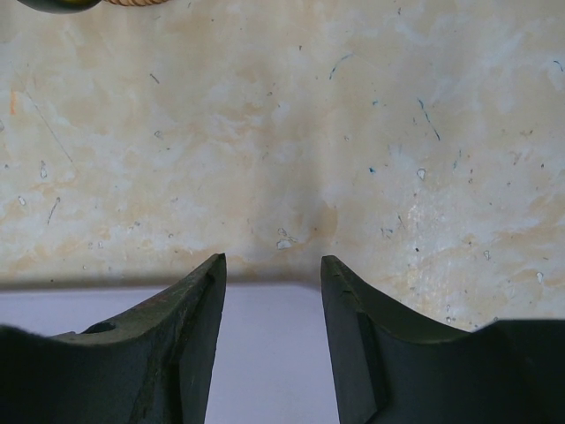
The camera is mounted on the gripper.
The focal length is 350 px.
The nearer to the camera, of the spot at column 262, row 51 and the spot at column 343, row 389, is the spot at column 343, row 389.
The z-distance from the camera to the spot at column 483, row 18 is 6.7 inches.
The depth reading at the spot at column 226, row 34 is 7.4 inches.
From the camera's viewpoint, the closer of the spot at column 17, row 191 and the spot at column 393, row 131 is the spot at column 393, row 131.
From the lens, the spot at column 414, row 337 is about 2.5 inches away.
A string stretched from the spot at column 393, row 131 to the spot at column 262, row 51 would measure 3.2 inches.
